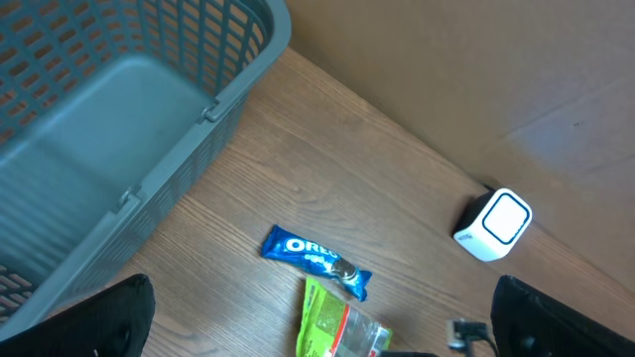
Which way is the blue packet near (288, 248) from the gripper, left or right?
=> left
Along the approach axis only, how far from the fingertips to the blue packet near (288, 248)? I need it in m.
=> approximately 0.344 m
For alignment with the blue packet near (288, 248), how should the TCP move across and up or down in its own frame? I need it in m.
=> 0.050 m left and 0.253 m down
